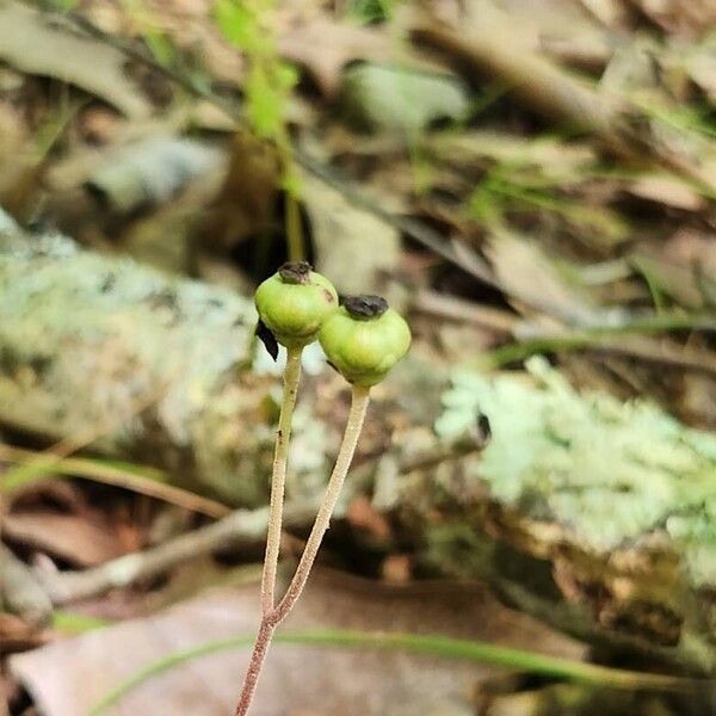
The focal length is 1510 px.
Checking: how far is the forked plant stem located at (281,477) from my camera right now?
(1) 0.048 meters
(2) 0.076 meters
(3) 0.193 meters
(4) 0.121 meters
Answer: 4
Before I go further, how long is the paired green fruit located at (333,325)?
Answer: 0.012 meters
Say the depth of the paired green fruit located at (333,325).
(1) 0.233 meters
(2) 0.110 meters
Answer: 2
